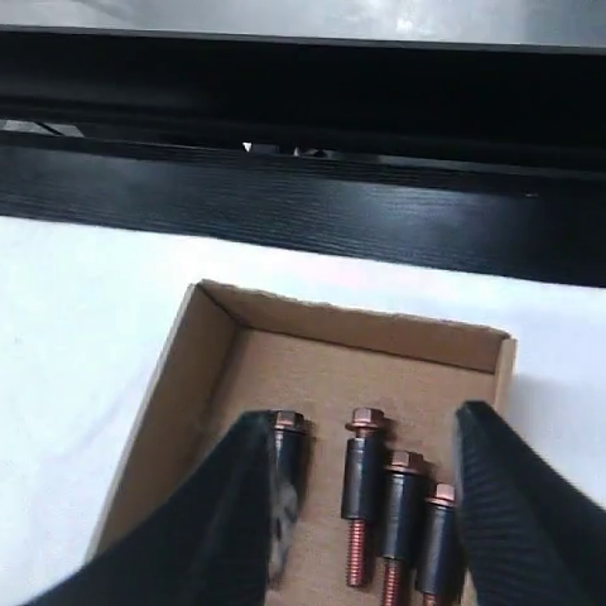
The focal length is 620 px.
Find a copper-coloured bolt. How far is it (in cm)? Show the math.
Pixel: (365, 453)
Edges: (342, 496), (381, 498)
Span in pixels = sqrt((381 - 342)^2 + (498 - 496)^2) = 39 px
Physical span: about 1.7 cm
Depth = focal length * physical span / span in pixels = 620 * 1.7 / 39 = 27.0 cm
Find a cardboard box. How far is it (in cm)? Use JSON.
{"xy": [245, 350], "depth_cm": 30.7}
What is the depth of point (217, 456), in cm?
9.9
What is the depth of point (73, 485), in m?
0.294
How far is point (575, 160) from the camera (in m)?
0.328
